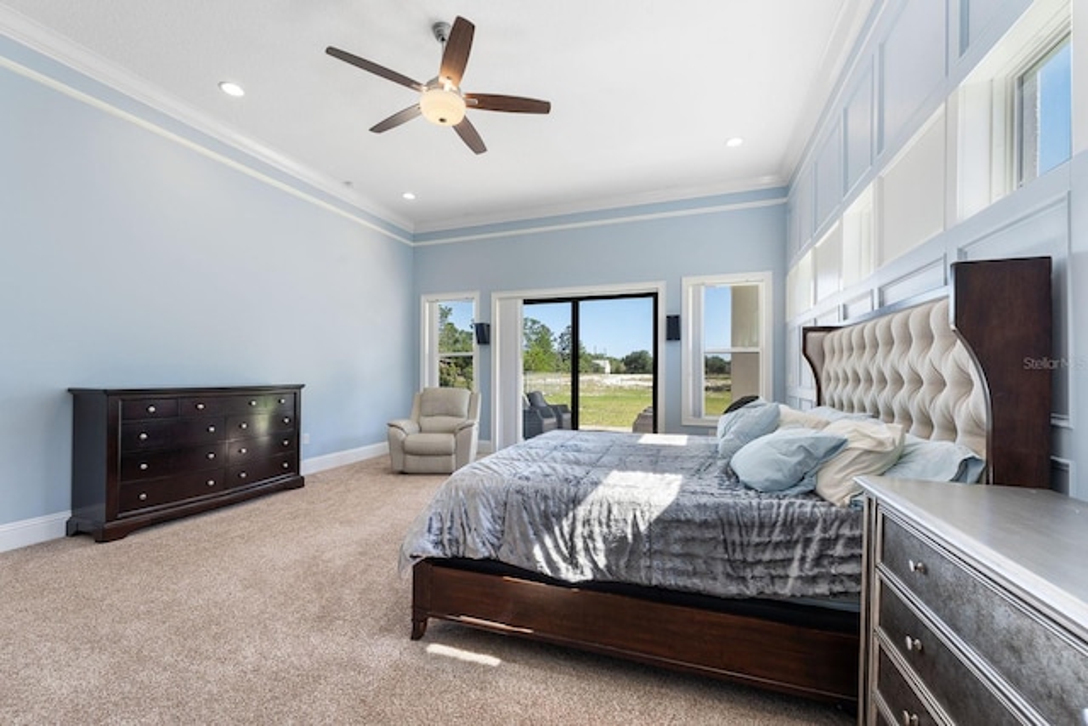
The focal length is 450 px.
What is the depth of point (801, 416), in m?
2.477
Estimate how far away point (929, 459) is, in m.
1.422
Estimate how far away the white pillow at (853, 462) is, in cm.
156.5
